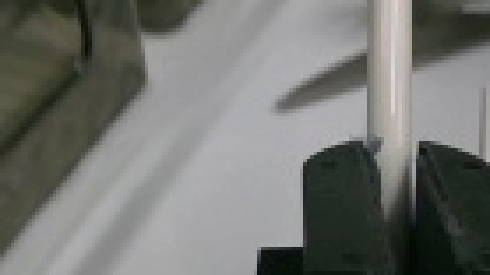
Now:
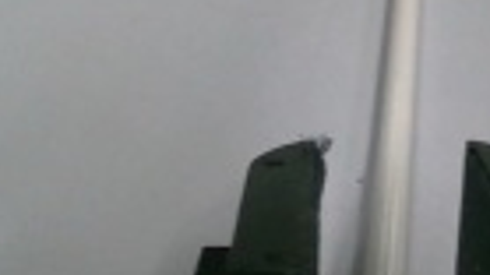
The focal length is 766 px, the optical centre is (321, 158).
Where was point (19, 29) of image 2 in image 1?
[227, 260]
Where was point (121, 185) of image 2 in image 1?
out of view
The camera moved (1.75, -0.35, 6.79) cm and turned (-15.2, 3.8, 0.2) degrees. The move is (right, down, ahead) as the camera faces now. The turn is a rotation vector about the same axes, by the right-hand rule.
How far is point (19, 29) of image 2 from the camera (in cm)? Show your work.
Match in image 1: (227, 260)
Lens distortion: small
With the camera's turn undone = (227, 260) rotated by (15.2, -3.8, -0.2) degrees = (175, 56)
Disparity in x = 175 − 19 = 156 px
Pixels from centre = 175 − 321 = -146 px
Depth = (focal length × move right − pixels from centre × move ahead) / disparity = (766 × 1.75 − (-146) × 6.79) / 156 = (1340.5 − (-991.34)) / 156 = 2331.84 / 156 = 14.9 cm
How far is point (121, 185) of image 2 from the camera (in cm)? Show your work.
Match in image 1: out of view, so can't triangulate
Depth by eye ≈ 13.2 cm
